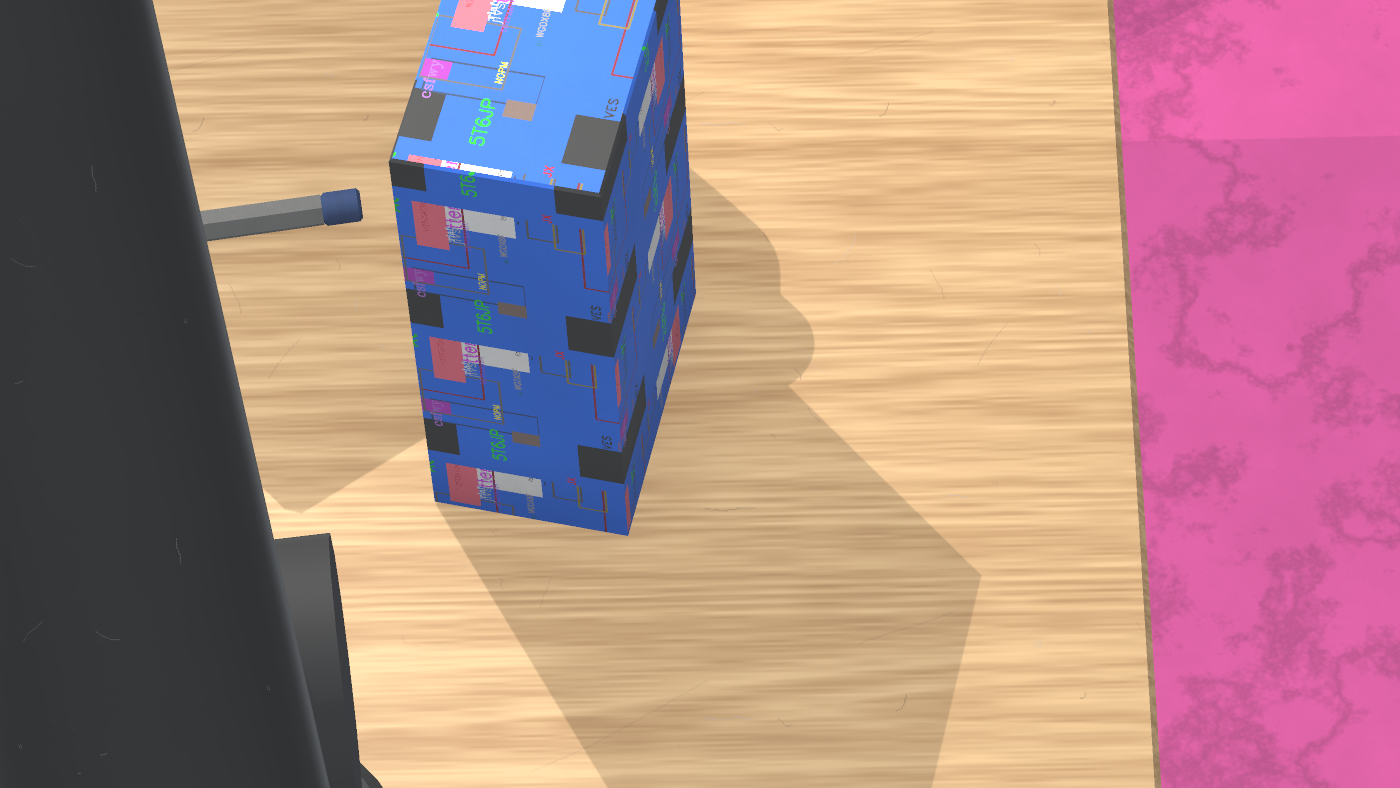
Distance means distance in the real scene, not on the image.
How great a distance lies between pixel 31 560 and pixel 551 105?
518 millimetres

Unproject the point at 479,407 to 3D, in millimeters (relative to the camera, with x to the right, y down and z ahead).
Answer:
(-63, 4, 1466)

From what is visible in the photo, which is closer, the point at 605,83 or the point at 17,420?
the point at 17,420

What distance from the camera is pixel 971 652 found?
148.1 cm

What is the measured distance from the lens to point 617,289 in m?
1.416

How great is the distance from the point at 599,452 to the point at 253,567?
57.6 centimetres

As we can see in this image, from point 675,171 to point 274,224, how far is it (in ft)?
0.493

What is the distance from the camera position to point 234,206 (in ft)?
5.136

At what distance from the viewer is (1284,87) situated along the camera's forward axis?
262.2 cm

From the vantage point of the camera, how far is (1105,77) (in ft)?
5.231

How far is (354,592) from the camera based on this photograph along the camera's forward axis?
1.498 m

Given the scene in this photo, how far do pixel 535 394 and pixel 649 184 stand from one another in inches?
2.70

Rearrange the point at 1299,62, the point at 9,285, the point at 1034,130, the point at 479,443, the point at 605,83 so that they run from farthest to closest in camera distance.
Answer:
the point at 1299,62 > the point at 1034,130 > the point at 479,443 > the point at 605,83 > the point at 9,285

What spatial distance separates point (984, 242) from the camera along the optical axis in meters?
1.561

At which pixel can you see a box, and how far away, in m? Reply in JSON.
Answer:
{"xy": [546, 250], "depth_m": 1.393}

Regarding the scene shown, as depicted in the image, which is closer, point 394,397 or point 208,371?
point 208,371

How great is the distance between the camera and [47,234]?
0.876 metres

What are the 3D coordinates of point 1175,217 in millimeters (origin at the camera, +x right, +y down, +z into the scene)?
(237, -88, 2579)
